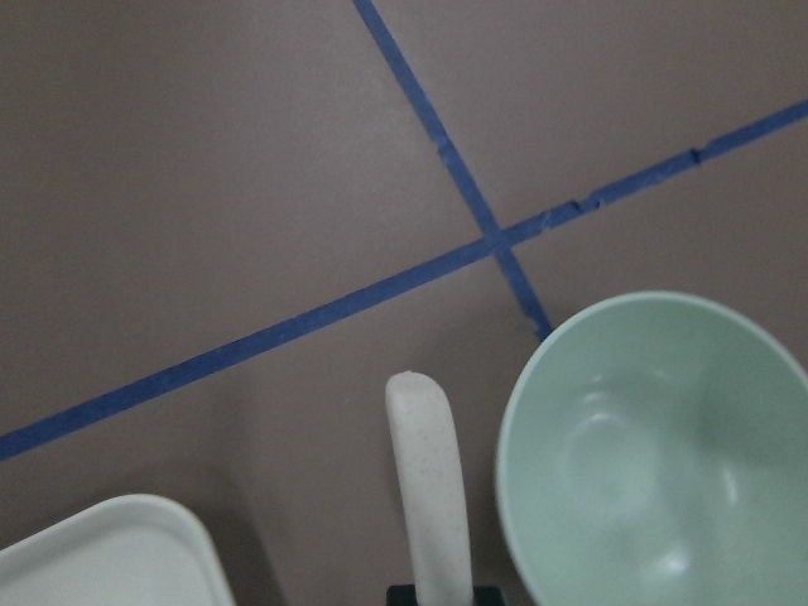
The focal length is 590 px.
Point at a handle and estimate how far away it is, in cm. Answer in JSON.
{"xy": [431, 479], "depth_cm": 12.6}
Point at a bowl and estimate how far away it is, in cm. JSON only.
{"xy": [655, 453], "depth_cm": 28.0}
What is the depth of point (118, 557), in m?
0.235
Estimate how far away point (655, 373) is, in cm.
27.3
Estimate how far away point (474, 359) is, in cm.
29.3
